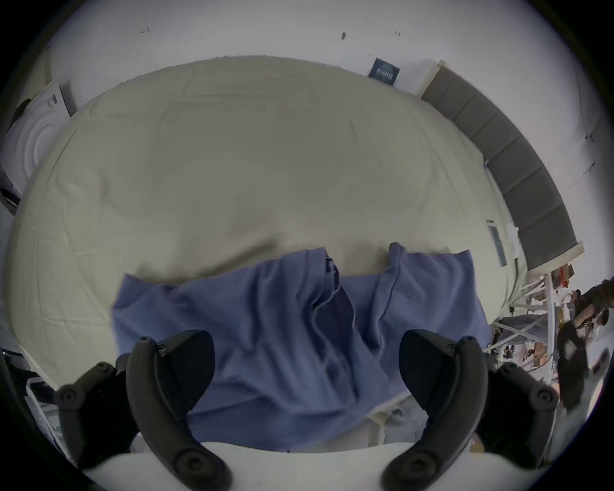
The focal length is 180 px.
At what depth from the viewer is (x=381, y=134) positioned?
1.089ft

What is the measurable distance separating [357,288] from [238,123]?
0.942ft

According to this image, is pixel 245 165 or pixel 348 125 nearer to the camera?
pixel 245 165

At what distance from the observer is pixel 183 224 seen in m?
0.161

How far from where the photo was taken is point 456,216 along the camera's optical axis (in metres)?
0.315

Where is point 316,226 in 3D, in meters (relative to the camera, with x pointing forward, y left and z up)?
(0.203, -0.010, 0.022)

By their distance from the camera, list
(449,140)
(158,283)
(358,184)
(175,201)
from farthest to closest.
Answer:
(449,140)
(358,184)
(175,201)
(158,283)

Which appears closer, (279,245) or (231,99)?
(279,245)

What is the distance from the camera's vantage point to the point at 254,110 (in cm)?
25.2

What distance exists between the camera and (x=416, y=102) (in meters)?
0.633

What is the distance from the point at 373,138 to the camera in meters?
0.313

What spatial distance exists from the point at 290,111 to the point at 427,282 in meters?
0.352

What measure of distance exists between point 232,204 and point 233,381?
174 mm

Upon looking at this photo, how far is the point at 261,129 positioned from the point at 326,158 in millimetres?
111

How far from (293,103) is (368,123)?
0.560ft

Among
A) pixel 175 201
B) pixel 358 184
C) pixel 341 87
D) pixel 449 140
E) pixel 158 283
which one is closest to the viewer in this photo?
pixel 158 283

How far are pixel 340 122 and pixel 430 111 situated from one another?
0.811m

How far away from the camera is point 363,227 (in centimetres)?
22.3

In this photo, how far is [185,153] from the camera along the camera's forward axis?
0.620 feet

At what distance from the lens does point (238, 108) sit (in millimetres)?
245

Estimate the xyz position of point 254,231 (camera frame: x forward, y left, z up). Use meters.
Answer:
(0.181, 0.055, 0.015)

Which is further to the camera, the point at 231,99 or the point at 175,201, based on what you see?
the point at 231,99

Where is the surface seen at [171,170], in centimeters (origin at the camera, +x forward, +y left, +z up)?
(17.6, 17.1, 9.6)
